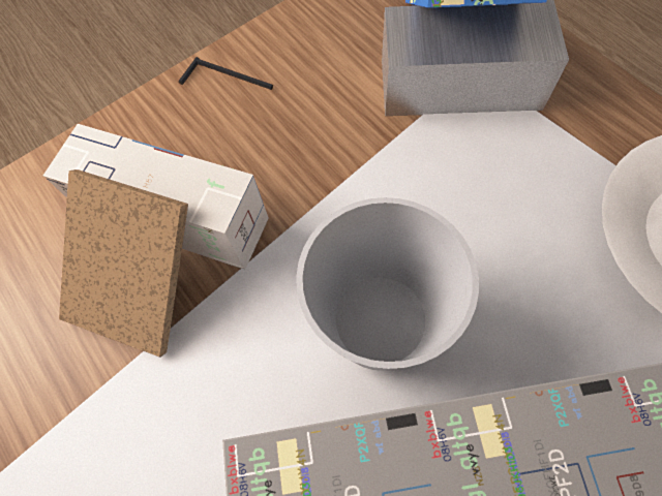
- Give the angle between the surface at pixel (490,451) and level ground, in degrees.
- ~0°
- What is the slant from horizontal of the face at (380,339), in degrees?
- ~0°
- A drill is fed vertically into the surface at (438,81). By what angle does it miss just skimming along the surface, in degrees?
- ~0°
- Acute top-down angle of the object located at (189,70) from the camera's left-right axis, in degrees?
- ~25°
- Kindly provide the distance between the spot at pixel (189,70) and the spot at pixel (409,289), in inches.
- ~9.7 inches
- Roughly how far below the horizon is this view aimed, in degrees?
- ~66°
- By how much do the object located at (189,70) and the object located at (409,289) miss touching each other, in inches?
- ~6.6 inches
